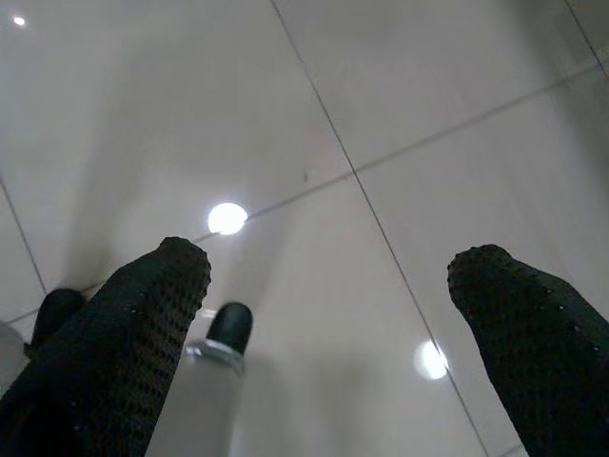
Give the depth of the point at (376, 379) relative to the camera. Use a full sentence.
The distance from the camera to the point at (376, 379) is 0.614 m.
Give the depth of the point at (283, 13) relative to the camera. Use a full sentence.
The distance from the camera to the point at (283, 13) is 0.683 m.
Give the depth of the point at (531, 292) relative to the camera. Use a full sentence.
The distance from the camera to the point at (531, 292) is 0.073 m.
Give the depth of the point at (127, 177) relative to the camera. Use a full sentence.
The distance from the camera to the point at (127, 177) is 0.622 m.
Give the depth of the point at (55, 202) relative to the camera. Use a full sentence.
The distance from the camera to the point at (55, 202) is 0.610 m.
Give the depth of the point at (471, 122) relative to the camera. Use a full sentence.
The distance from the camera to the point at (471, 122) is 0.710 m.
